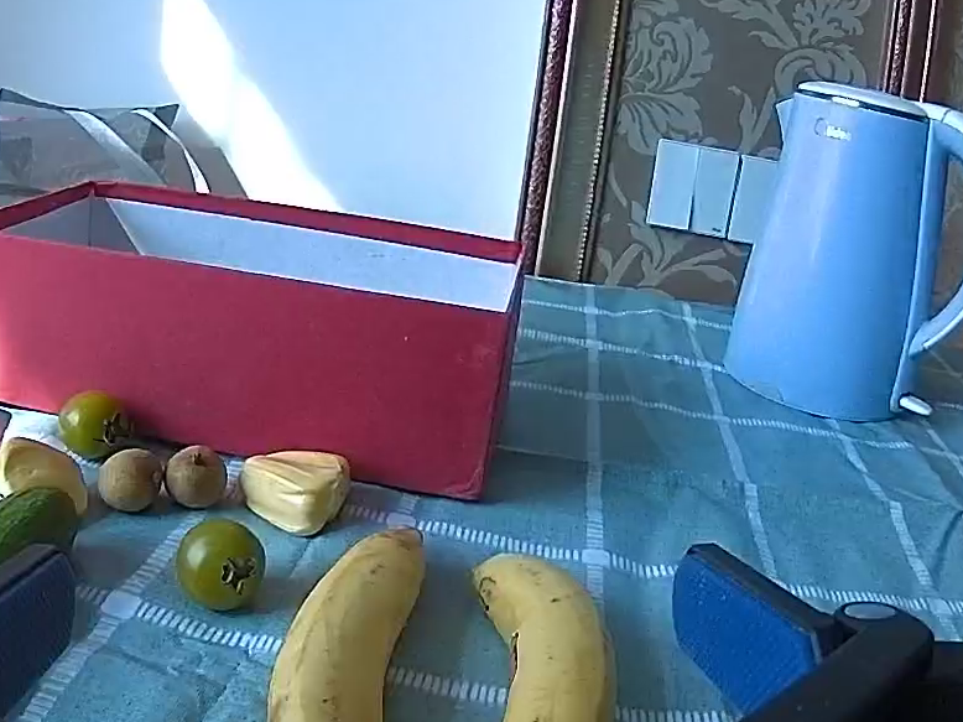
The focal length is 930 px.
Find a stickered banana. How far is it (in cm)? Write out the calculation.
Location: (326, 684)
Edges: (277, 655), (385, 674)
Apparent size = √((385 - 277)² + (674 - 655)²) = 110 px
Actual size ≈ 3.4 cm
Distance = focal length × actual size / apparent size = 930 × 3.4 / 110 = 28.7 cm
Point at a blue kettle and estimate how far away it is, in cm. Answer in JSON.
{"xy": [828, 331], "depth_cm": 60.1}
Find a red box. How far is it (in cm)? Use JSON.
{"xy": [244, 326], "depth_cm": 43.6}
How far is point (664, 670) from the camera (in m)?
0.33
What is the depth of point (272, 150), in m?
1.07
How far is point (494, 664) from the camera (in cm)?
32.8
